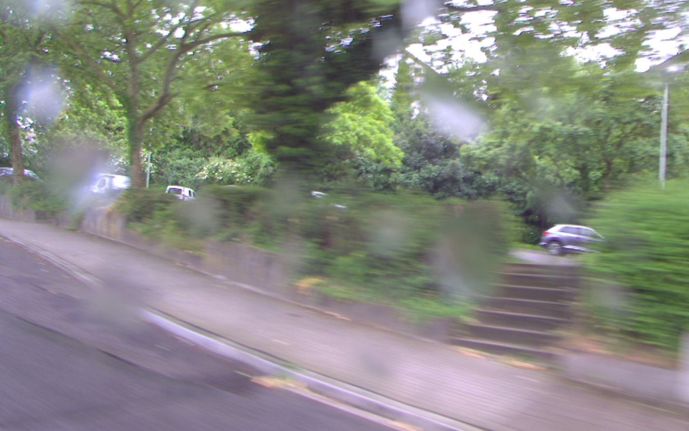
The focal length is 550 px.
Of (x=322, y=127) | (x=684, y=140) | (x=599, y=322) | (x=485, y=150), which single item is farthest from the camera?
(x=485, y=150)

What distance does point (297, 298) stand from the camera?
8809 millimetres

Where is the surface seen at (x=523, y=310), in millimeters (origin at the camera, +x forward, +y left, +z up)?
(7223, -2425, -1239)

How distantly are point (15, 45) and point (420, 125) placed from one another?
41.6 metres

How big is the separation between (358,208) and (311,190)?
4.08 ft

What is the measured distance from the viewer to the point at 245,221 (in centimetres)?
1069

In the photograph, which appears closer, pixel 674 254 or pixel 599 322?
pixel 674 254

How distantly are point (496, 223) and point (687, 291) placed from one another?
3930 millimetres

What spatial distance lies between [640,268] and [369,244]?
3.81m

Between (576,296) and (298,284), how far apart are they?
420 cm

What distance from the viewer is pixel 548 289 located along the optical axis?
7.38 m

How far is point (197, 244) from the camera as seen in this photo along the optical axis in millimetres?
12321

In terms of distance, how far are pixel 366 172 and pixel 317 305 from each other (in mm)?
39550

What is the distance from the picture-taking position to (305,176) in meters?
10.6

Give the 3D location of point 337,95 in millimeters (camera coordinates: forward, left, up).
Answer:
(10231, 111, 2107)

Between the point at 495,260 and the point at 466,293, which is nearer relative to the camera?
the point at 466,293

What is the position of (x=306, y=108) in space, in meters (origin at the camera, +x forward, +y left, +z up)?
(10.22, 0.66, 1.86)

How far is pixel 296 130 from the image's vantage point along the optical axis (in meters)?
9.93

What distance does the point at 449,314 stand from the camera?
7.12 m

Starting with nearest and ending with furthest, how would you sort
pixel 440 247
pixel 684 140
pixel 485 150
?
pixel 440 247, pixel 684 140, pixel 485 150

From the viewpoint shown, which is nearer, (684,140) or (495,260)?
(495,260)

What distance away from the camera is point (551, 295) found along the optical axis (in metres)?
7.30

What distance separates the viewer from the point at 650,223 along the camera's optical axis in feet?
18.5
